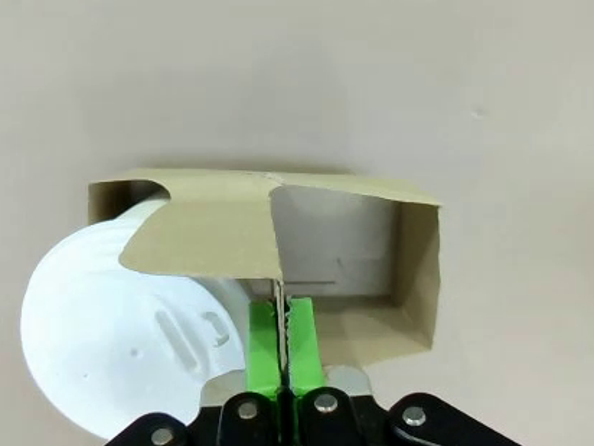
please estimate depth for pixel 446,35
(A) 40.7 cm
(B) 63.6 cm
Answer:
A
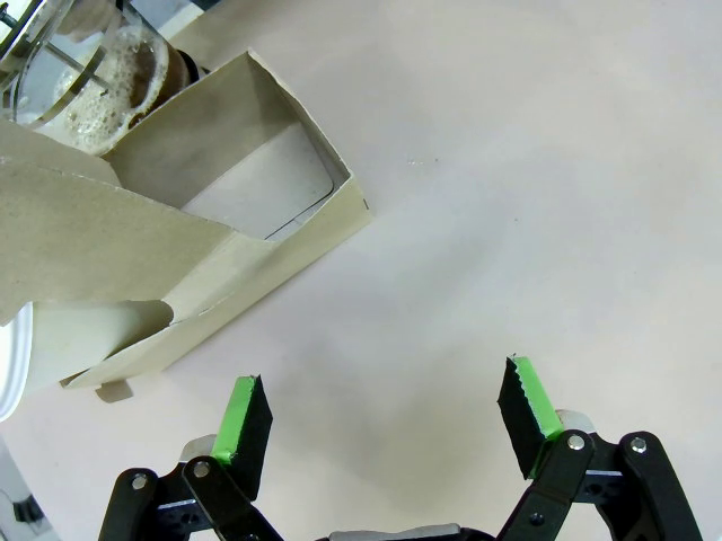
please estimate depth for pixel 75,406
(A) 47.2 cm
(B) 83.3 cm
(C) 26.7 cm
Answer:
C
